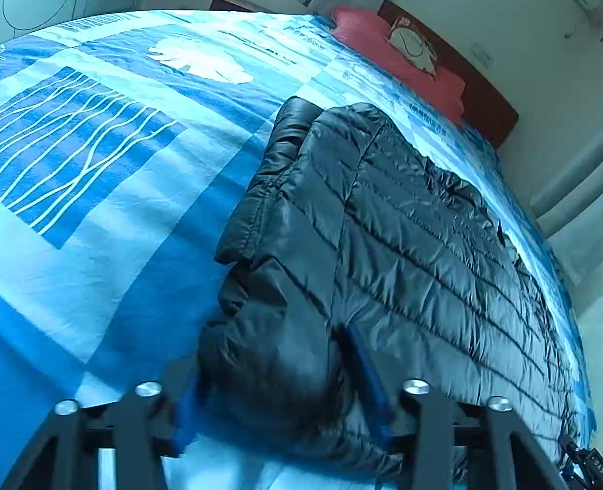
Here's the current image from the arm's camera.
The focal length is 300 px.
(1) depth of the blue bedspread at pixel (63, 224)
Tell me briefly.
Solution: Close to 11.8cm.
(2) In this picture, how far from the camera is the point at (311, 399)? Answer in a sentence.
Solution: It's roughly 9.4cm from the lens.
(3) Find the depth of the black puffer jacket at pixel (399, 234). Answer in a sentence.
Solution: That's 17.8cm.
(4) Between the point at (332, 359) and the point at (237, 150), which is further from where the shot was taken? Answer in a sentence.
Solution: The point at (237, 150) sits farther back.
